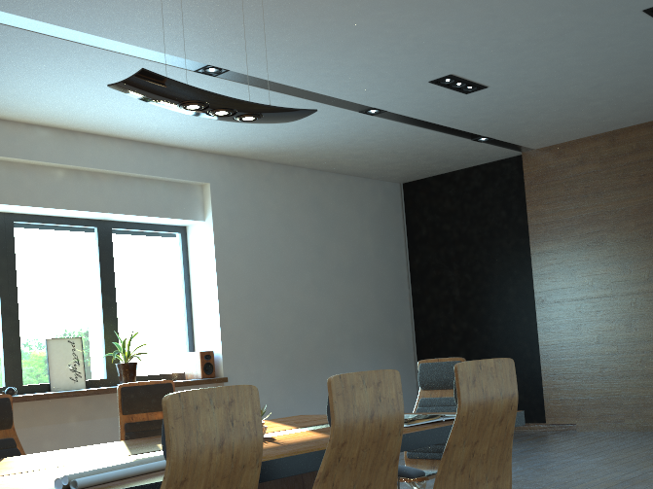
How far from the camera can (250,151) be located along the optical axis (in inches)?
410

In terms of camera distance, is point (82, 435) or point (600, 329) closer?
point (82, 435)

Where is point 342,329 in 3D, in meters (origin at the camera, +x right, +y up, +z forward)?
(0.21, -1.15, 11.62)

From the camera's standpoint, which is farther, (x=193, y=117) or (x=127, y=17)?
(x=193, y=117)

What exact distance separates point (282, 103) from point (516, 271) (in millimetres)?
4605

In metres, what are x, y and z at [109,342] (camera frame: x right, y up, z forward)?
(-2.40, -1.09, 9.53)

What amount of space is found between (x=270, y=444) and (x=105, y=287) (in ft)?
19.8

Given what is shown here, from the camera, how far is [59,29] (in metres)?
6.46

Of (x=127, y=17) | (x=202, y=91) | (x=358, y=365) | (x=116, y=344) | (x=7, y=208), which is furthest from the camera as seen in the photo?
(x=358, y=365)

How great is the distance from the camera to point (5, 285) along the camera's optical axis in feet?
28.7

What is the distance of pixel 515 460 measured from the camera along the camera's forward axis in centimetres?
857

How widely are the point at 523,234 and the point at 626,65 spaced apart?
3.72 metres

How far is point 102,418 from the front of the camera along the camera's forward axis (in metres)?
8.91

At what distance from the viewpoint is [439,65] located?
25.7ft

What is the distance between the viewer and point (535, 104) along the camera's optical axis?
931cm

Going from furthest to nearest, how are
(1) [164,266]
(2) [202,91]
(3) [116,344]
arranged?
(1) [164,266] → (3) [116,344] → (2) [202,91]

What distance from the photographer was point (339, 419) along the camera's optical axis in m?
3.02

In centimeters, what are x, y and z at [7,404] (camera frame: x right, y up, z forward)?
(-187, -94, 504)

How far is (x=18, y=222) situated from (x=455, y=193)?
6.07 m

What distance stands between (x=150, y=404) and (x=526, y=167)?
7.27 metres

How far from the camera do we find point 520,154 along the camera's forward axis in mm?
11652

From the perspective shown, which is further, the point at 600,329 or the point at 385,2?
the point at 600,329

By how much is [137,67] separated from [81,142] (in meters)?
2.05
